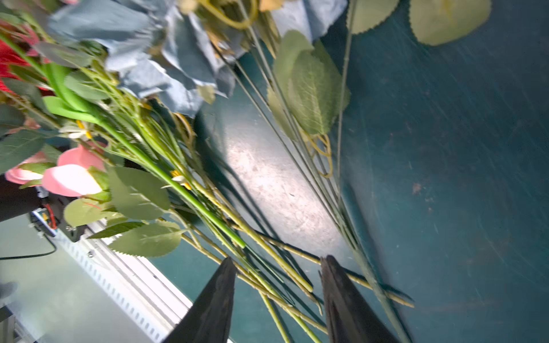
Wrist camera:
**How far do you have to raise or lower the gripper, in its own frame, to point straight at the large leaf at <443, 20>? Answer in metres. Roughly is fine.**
0.11 metres up

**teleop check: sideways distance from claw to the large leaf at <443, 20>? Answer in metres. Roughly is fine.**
0.10 metres right

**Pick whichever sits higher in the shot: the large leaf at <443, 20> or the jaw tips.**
the large leaf at <443, 20>

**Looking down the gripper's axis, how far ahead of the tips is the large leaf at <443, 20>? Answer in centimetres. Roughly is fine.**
8 centimetres

